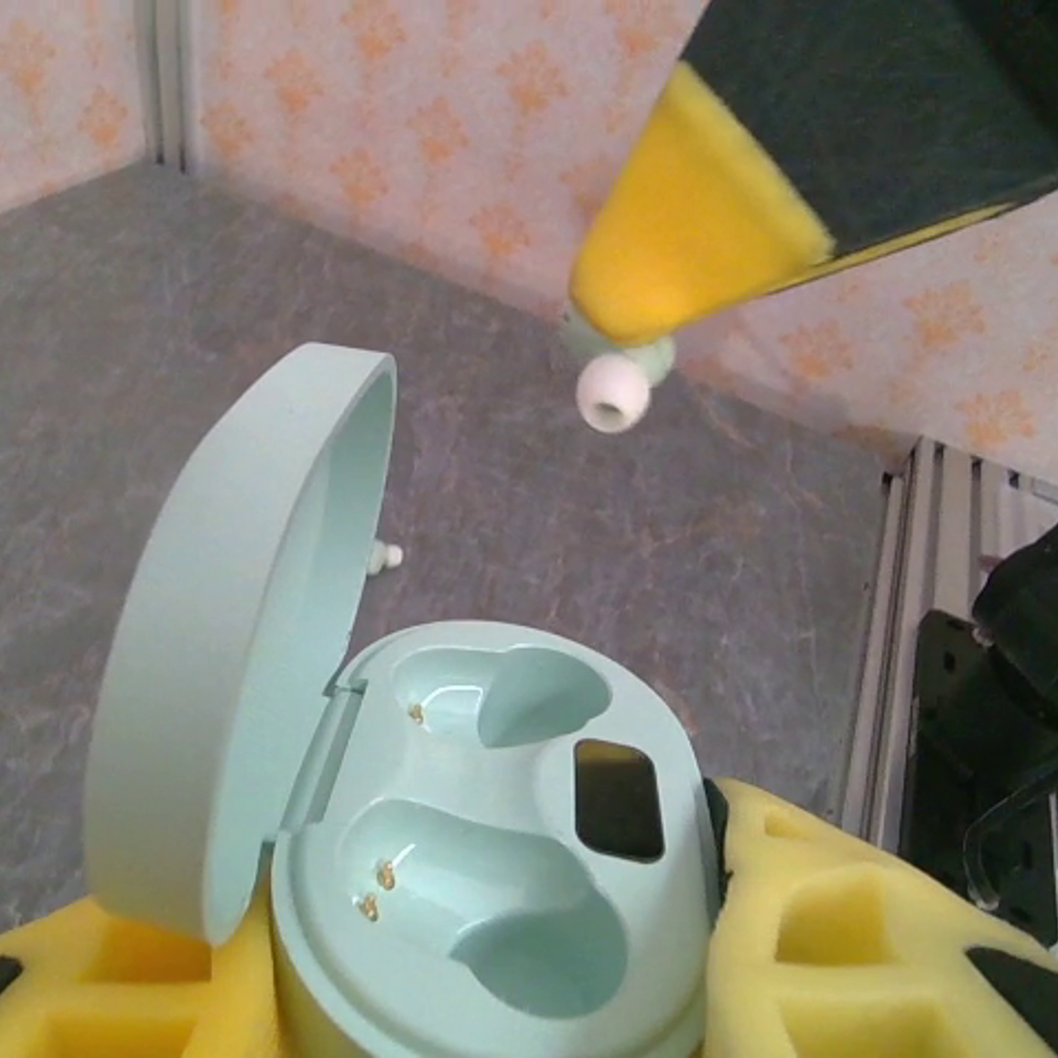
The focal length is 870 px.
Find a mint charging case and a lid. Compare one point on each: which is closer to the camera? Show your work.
Mint charging case: pixel (472, 814), depth ≈ 7.9 cm
Lid: pixel (252, 571), depth ≈ 5.6 cm
Compare the depths: 5.6 < 7.9
Closer: lid
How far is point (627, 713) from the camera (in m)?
0.096
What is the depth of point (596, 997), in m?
0.067
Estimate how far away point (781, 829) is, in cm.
8.1
